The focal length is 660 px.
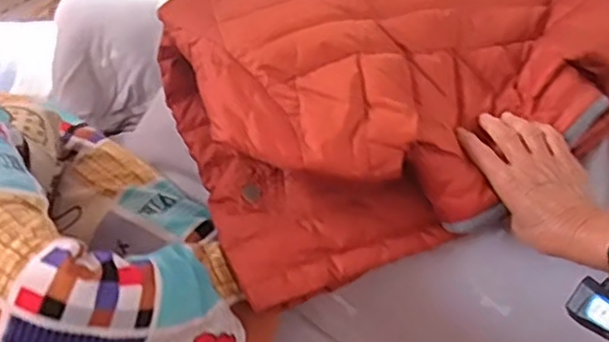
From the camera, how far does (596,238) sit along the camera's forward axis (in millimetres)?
478

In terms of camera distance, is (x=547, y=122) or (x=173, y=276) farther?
(x=547, y=122)

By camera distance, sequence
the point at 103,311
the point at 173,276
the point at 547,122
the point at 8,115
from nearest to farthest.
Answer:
the point at 103,311
the point at 173,276
the point at 547,122
the point at 8,115

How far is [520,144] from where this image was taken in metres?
0.55

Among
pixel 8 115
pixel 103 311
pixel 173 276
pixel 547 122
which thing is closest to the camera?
pixel 103 311

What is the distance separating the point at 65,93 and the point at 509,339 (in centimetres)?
63.1

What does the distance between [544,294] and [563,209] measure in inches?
3.91

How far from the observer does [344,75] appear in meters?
0.55

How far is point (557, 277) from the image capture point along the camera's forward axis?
1.822 feet

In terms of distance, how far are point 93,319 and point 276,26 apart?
0.895 feet

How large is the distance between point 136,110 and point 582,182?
60.1cm

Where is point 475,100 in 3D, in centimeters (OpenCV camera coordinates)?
(16.6, -6.8, 61.7)

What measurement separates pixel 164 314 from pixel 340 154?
17.2 cm

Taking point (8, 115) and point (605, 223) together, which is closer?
point (605, 223)

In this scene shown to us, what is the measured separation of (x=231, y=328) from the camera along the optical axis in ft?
1.78

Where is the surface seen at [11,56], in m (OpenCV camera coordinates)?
(-0.477, -0.191, 1.160)

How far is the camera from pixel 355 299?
64.3 cm

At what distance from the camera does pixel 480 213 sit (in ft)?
1.76

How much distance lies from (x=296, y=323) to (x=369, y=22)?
12.20 inches

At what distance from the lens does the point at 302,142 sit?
516 mm

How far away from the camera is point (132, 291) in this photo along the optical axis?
0.47 meters

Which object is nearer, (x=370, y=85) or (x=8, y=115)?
(x=370, y=85)

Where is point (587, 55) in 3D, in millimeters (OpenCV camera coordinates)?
(273, -112, 603)
